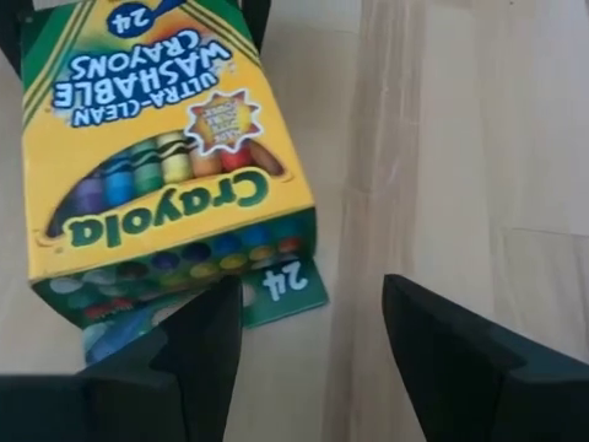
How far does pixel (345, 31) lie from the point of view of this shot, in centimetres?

16.2 cm.

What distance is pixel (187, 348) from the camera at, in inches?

2.6 in.

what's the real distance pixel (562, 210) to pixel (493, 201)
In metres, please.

0.021 m.

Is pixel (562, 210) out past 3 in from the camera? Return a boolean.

True

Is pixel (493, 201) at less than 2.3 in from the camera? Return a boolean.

False

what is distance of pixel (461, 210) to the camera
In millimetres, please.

128 mm.

